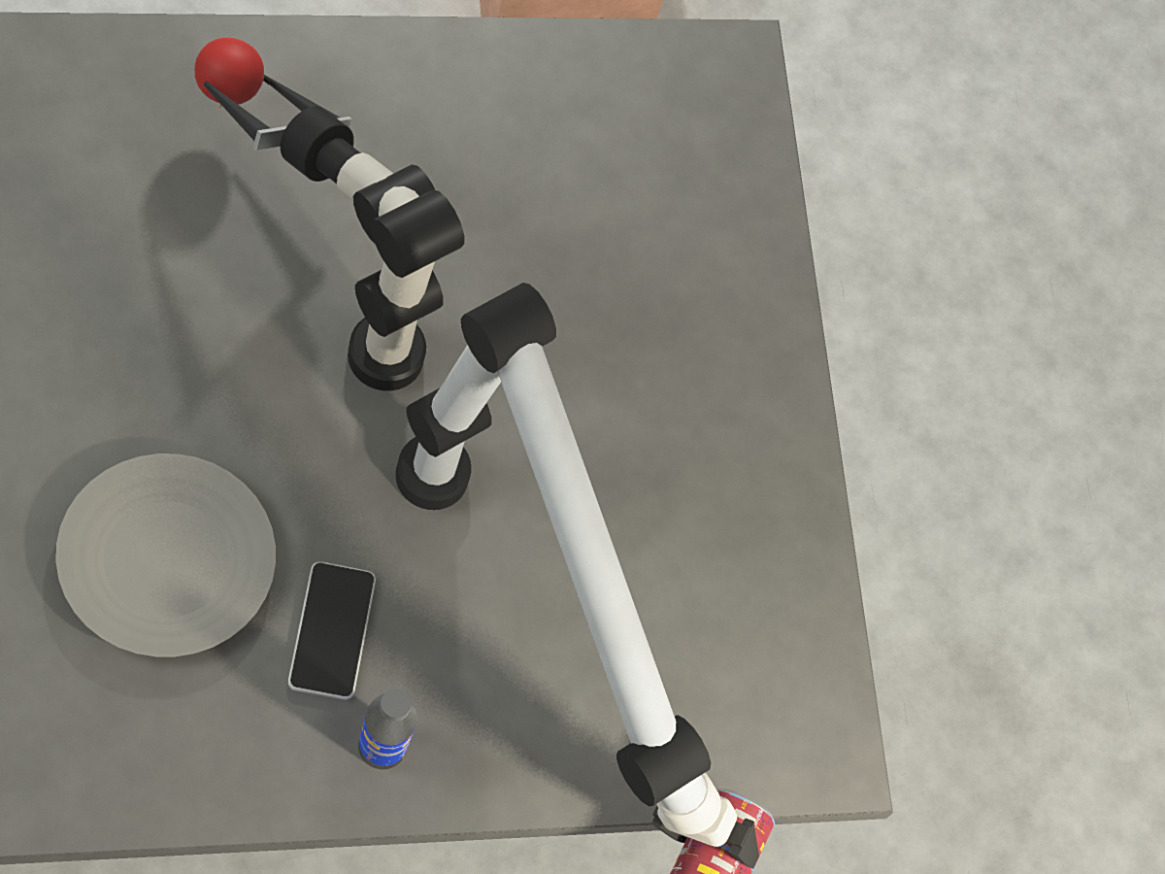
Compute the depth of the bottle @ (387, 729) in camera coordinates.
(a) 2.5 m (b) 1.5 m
(a) 2.5 m
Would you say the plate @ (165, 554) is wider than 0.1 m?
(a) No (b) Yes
(b) Yes
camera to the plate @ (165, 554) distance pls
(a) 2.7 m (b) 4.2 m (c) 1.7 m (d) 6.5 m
(a) 2.7 m
